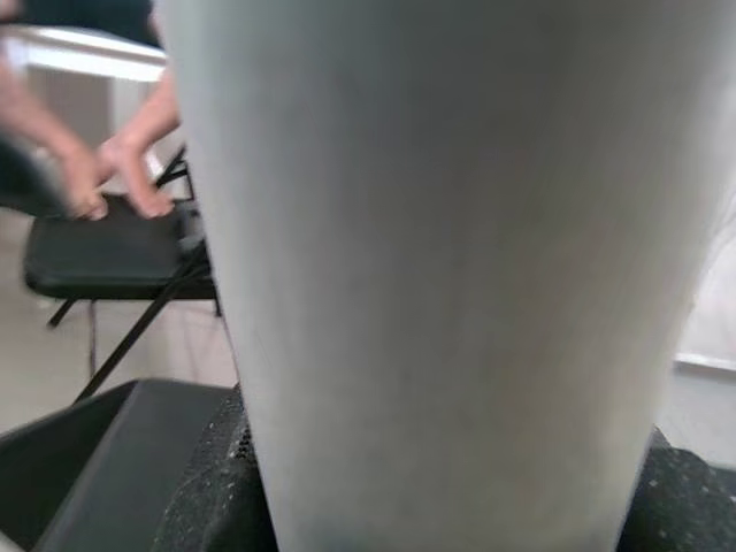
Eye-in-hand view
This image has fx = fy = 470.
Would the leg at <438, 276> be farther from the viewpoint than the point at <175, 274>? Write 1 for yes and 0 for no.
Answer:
0
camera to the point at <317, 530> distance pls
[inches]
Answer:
Maybe 2.4 inches.
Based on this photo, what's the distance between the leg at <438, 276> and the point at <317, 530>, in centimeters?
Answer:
Approximately 3.9 centimeters.
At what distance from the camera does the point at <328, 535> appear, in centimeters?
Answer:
That's 6.2 centimeters.
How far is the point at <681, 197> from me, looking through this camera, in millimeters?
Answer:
Depth: 46 millimeters.
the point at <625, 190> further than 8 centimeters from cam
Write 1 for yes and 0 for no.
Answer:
0
